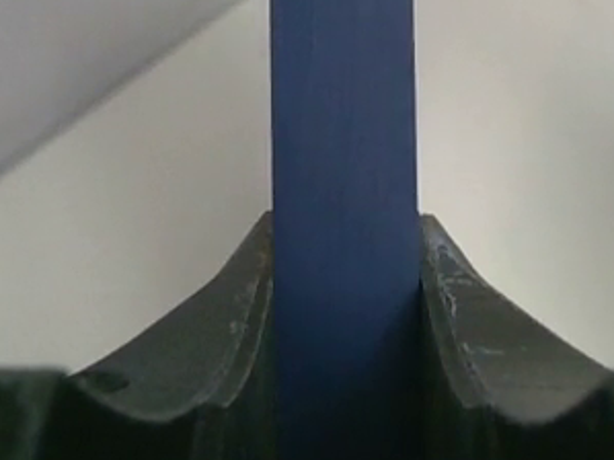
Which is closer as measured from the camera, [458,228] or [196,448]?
[196,448]

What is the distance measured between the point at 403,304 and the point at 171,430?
6.5cm

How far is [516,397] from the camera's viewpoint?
6.9 centimetres

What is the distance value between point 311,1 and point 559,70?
49.5 cm

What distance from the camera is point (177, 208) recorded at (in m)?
0.614

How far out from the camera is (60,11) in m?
0.563

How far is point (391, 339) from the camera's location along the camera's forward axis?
11.5 cm

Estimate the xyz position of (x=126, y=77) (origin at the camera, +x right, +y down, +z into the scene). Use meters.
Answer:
(-0.145, -0.121, 0.641)

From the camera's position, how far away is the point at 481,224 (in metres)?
0.539

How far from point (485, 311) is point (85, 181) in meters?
0.587

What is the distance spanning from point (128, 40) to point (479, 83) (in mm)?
269

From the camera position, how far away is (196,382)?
0.256ft

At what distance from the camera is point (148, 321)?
586 millimetres

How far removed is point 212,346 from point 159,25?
22.35 inches

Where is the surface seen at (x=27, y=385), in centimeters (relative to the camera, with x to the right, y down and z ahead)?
(-1.4, 0.8, 4.1)

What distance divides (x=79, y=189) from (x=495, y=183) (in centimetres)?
32.5

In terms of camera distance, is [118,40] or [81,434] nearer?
[81,434]

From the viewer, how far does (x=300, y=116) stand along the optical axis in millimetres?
114

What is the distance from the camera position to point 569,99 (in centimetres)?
55.5

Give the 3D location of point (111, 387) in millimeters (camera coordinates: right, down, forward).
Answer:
(-18, 14, 76)
